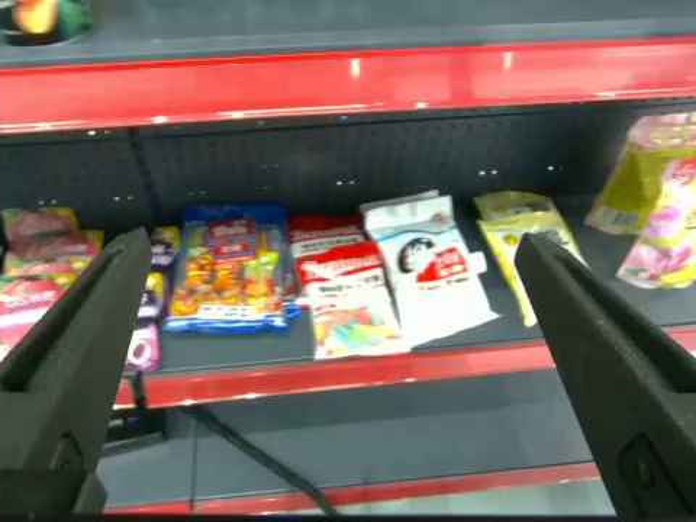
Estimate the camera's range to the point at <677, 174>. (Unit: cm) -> 66.1
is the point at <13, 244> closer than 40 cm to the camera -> no
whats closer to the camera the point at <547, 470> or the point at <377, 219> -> point at <377, 219>
